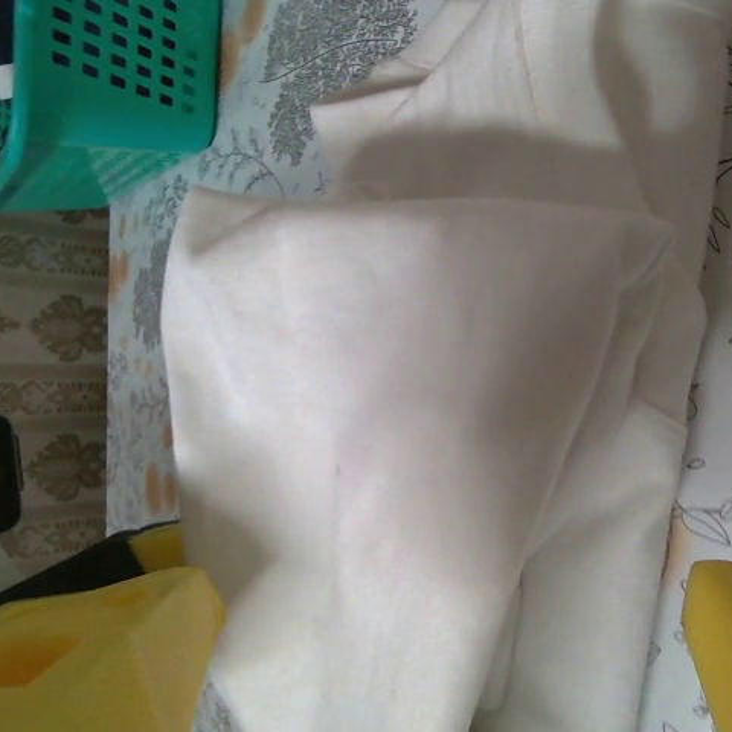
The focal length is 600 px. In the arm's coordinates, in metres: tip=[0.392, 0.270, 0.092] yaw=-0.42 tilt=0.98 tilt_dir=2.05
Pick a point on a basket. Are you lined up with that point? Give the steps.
Basket: pixel (113, 102)
Spot straight below the gripper: (668, 535)
Error right in the image ≈ -0.261 m
Error up in the image ≈ 0.200 m
Image right, in the arm's axes = (cos(yaw), sin(yaw)) = (cos(-0.42), sin(-0.42)) = (0.913, -0.408)
Image up, in the arm's axes = (-sin(yaw), cos(yaw)) = (0.408, 0.913)
Move = error right × image right + error up × image up = -0.261 × (0.913, -0.408) + 0.200 × (0.408, 0.913) = (-0.157, 0.289) m
Target = tip + move = (0.392, 0.270) + (-0.157, 0.289) = (0.235, 0.559) m
Distance to move = √((-0.157)² + 0.289²) = 0.329 m
Lined up (within 0.02 m)? 0.329 ≥ 0.02, so no
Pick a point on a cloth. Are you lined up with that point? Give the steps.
Cloth: pixel (429, 369)
Spot straight below the gripper: (668, 535)
Error right in the image ≈ -0.027 m
Error up in the image ≈ 0.038 m
Image right, in the arm's axes = (cos(yaw), sin(yaw)) = (cos(-0.42), sin(-0.42)) = (0.913, -0.408)
Image up, in the arm's axes = (-sin(yaw), cos(yaw)) = (0.408, 0.913)
Move = error right × image right + error up × image up = -0.027 × (0.913, -0.408) + 0.038 × (0.408, 0.913) = (-0.009, 0.046) m
Target = tip + move = (0.392, 0.270) + (-0.009, 0.046) = (0.383, 0.316) m
Distance to move = √((-0.009)² + 0.046²) = 0.047 m
Lined up (within 0.02 m)? 0.047 ≥ 0.02, so no
